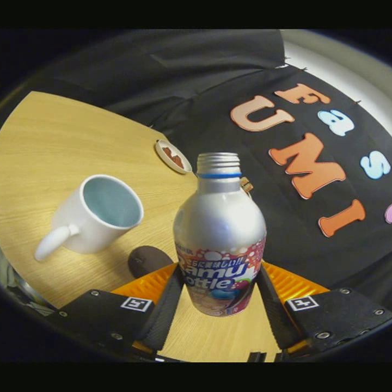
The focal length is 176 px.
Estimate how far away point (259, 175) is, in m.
0.89
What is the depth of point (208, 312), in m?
0.13
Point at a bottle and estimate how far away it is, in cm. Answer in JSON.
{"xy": [219, 240], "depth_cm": 10.3}
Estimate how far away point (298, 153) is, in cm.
82.8
